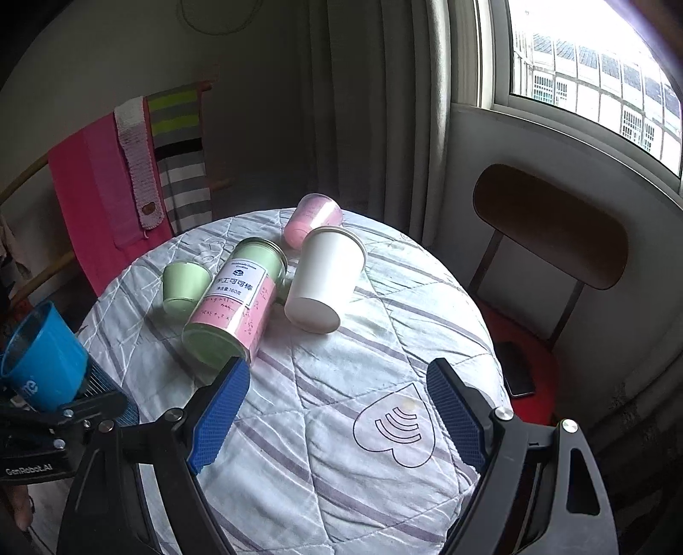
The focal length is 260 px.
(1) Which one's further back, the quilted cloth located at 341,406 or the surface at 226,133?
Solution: surface at 226,133
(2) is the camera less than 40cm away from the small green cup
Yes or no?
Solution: Yes.
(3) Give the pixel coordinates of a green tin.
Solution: 234,303
